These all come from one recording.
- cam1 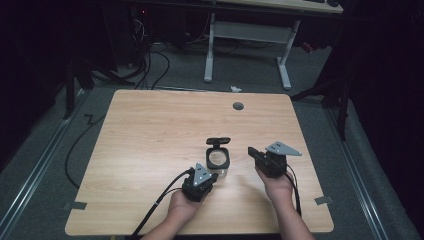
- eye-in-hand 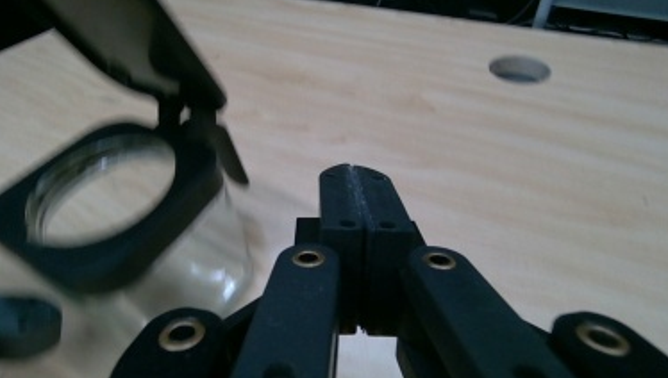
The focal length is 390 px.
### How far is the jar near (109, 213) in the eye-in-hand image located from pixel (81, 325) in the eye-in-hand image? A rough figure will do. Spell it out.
Eight centimetres.

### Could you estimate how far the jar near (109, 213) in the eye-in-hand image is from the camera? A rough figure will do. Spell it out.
Twenty-five centimetres.

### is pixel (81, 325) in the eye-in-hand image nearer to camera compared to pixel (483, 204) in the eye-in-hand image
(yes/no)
Yes.

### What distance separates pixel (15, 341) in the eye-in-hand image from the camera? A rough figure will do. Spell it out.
Thirteen centimetres.

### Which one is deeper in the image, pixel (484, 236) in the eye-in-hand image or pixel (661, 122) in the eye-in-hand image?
Pixel (661, 122) in the eye-in-hand image.

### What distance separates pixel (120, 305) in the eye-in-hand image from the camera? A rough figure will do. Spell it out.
Twenty centimetres.

